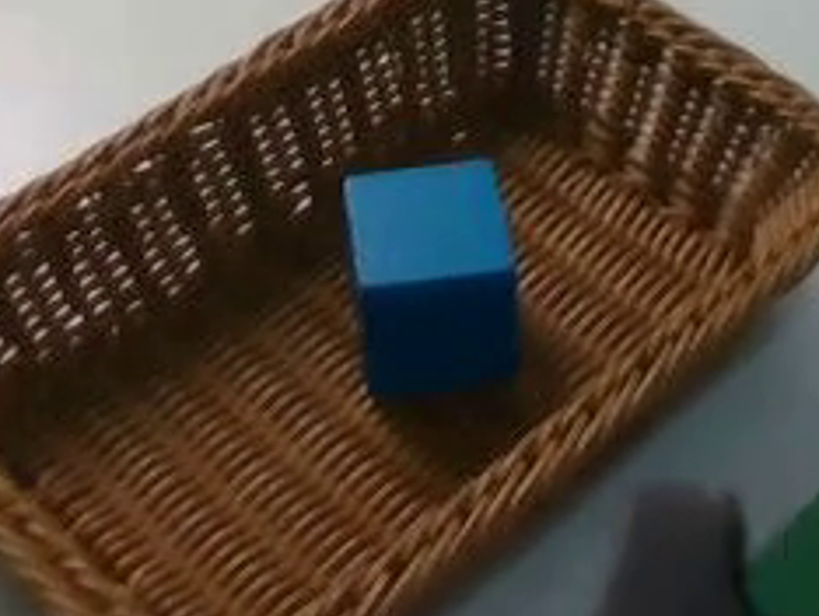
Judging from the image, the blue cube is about 0.07 meters long.
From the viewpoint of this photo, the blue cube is 0.67 meters away.
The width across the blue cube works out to 0.05 meters.
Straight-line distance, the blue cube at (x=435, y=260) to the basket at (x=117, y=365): 0.12 meters.
